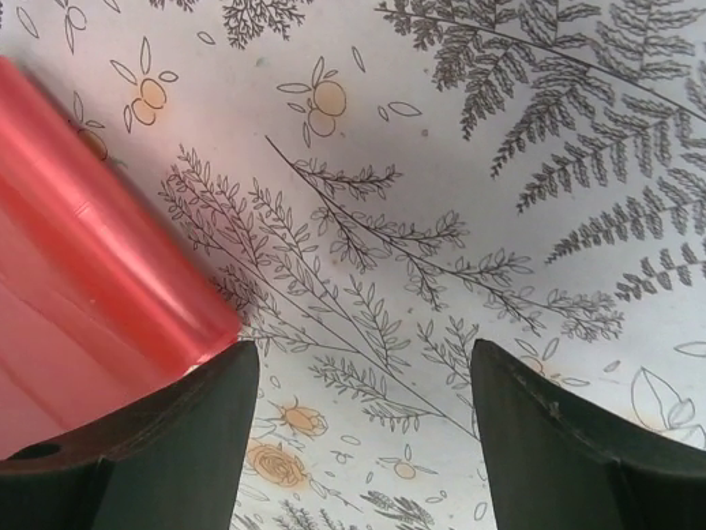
Let me know how far beyond the surface at (x=566, y=418) the surface at (x=352, y=8) sits along the viewing direction. [millimeters] Roughly is fine.
52 mm
From this vantage point, how far off is the surface at (x=408, y=143) (millimeters)? Roughly is fine.
153 mm
what depth is the spot at (x=70, y=224) at
[millimeters] Roughly is fine.
177 mm
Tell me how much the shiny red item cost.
I can't tell from the photo what the shiny red item cost.
Between the surface at (x=469, y=511) and the surface at (x=359, y=23), which is at greater depth?
the surface at (x=469, y=511)
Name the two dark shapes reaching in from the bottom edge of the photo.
gripper fingers
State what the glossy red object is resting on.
The glossy red object is on a pale surface printed with leaves and flowers.
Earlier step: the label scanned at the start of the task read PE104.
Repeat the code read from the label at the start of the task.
PE104
